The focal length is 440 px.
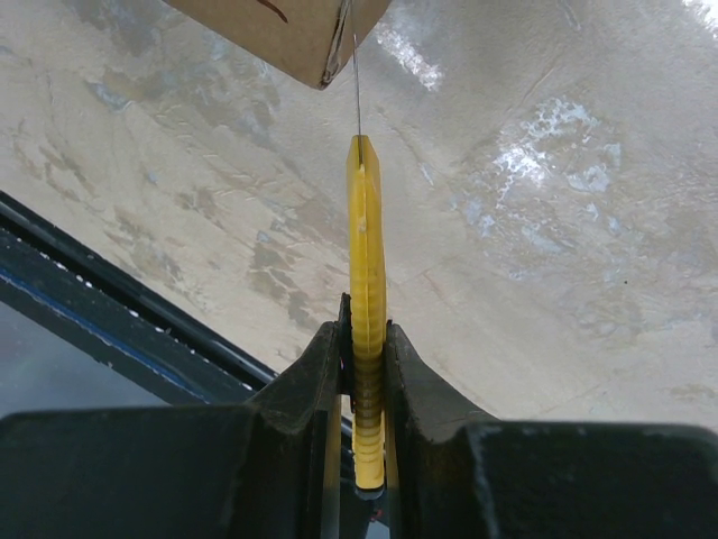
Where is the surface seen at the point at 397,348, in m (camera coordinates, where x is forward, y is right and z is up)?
(0.113, 0.008, -0.018)

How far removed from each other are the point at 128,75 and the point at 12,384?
51.4cm

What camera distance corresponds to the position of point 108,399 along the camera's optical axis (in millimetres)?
491

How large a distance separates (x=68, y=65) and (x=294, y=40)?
18.3cm

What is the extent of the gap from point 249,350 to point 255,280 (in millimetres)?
85

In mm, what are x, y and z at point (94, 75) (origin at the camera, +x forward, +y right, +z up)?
(230, -144, 106)

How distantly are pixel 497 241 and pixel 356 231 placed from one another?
133mm

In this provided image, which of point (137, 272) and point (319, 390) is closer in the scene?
point (319, 390)

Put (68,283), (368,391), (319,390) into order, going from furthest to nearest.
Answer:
(68,283) → (368,391) → (319,390)

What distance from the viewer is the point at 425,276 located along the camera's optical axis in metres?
0.254

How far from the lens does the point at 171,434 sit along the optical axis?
3.3cm

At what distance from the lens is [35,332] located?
0.433 m

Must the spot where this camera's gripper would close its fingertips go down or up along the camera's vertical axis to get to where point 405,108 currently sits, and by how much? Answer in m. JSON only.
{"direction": "up", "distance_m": 0.092}

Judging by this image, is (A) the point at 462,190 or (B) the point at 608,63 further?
(A) the point at 462,190

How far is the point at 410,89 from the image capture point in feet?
0.619

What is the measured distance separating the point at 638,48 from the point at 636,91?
1.5 centimetres

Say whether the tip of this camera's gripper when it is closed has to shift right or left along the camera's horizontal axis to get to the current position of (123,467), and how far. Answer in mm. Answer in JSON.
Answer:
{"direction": "left", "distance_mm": 16}

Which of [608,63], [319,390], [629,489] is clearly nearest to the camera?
[629,489]

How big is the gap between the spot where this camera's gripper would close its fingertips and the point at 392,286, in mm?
119

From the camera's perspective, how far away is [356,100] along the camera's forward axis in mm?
199

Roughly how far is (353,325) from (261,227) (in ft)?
0.532

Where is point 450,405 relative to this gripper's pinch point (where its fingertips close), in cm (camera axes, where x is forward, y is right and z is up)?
(-7.1, 1.6, -0.5)

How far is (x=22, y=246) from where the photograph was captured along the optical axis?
349mm

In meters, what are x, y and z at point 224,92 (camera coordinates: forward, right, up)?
(0.214, -0.070, 0.090)

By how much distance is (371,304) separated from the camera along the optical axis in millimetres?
118

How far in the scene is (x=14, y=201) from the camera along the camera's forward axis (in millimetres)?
320
